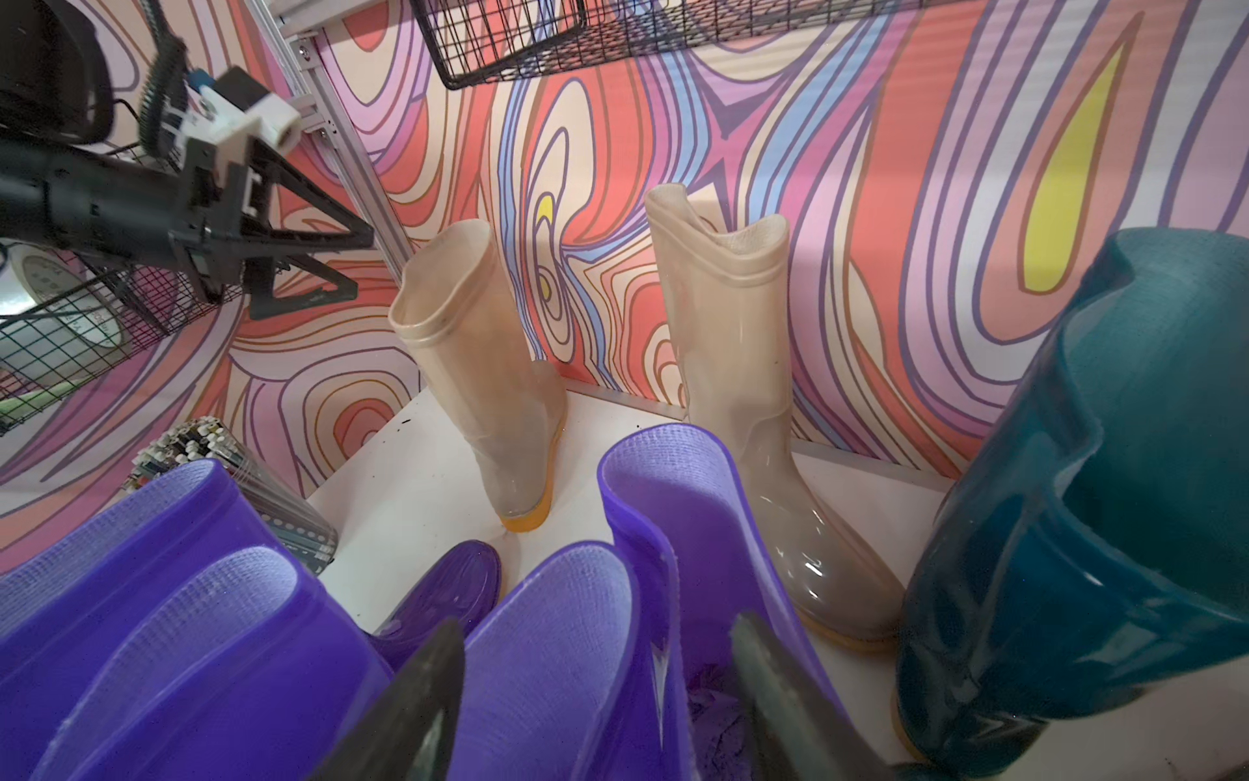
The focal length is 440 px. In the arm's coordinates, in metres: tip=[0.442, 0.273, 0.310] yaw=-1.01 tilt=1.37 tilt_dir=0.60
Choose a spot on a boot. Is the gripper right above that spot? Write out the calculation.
Boot: pixel (722, 272)
Where the gripper would land: (624, 688)
Error right in the image ~ 0.065 m
Error up in the image ~ 0.197 m
Image right, in the arm's axes = (cos(yaw), sin(yaw)) = (cos(-1.01), sin(-1.01)) = (0.532, -0.847)
Image up, in the arm's axes = (-sin(yaw), cos(yaw)) = (0.847, 0.532)
Move = error right * image right + error up * image up = 0.065 * (0.532, -0.847) + 0.197 * (0.847, 0.532) = (0.201, 0.050) m
New position = tip + move = (0.442, 0.273) + (0.201, 0.050) = (0.643, 0.323) m
Length of the move = sqrt(0.201**2 + 0.050**2) = 0.207 m
Lined up (within 0.02 m)? 0.207 >= 0.02, so no
